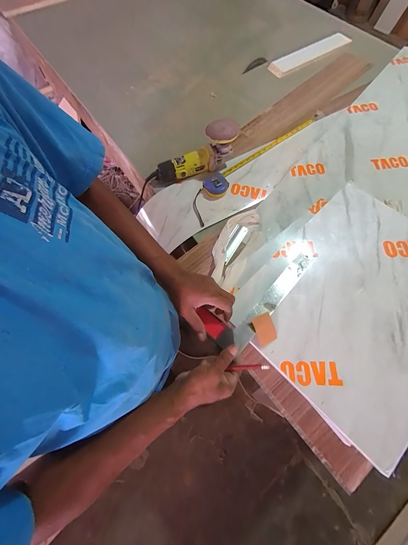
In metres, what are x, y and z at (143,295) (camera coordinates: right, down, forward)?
(-0.093, 0.035, 0.352)

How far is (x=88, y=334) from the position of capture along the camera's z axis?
237 mm

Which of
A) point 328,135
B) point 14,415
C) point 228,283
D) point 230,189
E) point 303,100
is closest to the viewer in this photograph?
point 14,415

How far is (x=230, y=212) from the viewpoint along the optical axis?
682 millimetres

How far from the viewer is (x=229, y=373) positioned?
0.415m

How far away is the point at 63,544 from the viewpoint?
3.456ft

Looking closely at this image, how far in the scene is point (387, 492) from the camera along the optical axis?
3.618ft

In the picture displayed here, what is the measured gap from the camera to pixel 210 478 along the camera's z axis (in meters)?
1.133

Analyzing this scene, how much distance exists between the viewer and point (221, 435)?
1.179 m

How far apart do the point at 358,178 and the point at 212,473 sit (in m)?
1.426

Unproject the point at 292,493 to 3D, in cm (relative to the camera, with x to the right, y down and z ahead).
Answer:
(42.3, 105.4, 109.3)

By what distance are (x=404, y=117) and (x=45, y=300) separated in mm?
1216

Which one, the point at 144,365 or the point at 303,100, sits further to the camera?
the point at 303,100

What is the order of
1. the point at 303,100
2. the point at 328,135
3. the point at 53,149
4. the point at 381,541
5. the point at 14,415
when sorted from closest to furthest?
the point at 14,415
the point at 53,149
the point at 328,135
the point at 303,100
the point at 381,541

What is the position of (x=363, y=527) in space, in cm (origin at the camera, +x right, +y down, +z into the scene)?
(73.5, 117.2, 105.6)

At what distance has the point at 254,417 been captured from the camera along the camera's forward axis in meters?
1.191

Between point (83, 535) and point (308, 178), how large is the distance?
177.1 centimetres

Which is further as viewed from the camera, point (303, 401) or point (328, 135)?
point (328, 135)

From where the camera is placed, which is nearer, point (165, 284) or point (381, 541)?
point (165, 284)

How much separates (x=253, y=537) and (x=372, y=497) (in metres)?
0.597

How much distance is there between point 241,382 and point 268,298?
2.919ft

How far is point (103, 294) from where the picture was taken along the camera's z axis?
0.264 metres

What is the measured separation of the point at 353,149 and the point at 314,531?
155.9 centimetres
